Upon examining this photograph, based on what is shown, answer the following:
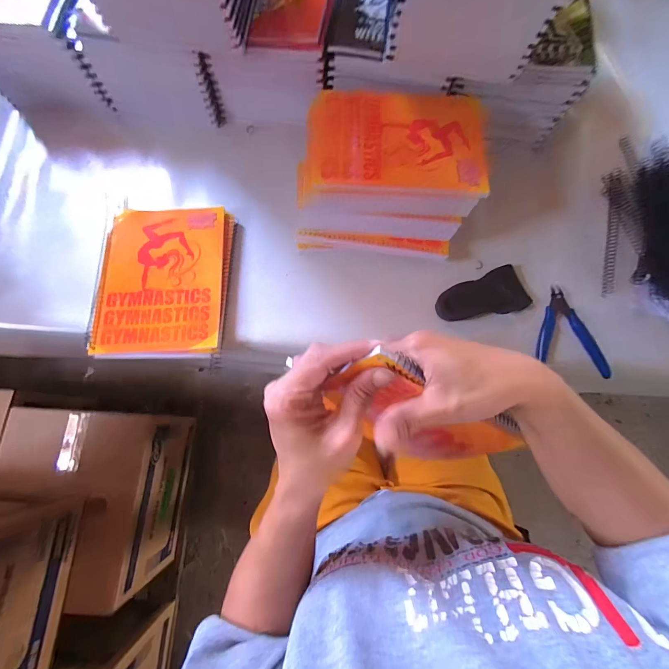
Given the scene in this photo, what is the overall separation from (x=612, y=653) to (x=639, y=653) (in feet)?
0.066

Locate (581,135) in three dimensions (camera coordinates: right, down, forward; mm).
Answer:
(364, -293, 474)

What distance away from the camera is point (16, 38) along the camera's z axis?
0.408 metres

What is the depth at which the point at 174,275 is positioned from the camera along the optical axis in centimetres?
41.0

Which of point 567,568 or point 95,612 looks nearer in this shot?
point 567,568

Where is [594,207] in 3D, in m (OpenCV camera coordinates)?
(0.370, -0.181, 0.457)

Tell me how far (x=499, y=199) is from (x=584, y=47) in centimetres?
18.2

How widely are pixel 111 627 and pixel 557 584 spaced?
3.370 ft

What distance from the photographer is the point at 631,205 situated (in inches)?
17.44

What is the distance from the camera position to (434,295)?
41.4cm

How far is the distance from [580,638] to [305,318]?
1.177 feet

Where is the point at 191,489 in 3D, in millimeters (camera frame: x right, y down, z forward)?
(-443, 482, 1014)

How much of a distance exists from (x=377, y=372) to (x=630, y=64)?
1062 mm

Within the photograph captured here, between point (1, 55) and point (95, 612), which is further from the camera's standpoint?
point (95, 612)

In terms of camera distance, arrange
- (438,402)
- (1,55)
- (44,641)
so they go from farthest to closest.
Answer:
(44,641)
(1,55)
(438,402)

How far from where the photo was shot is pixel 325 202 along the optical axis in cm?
38.6

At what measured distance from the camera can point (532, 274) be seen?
425mm

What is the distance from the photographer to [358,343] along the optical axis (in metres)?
0.205

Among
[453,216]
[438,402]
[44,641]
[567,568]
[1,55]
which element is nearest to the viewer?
[438,402]

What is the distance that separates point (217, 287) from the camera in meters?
0.407

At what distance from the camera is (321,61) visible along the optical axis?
1.333 ft

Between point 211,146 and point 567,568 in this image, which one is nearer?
point 567,568

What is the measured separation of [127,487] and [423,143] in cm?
87.5
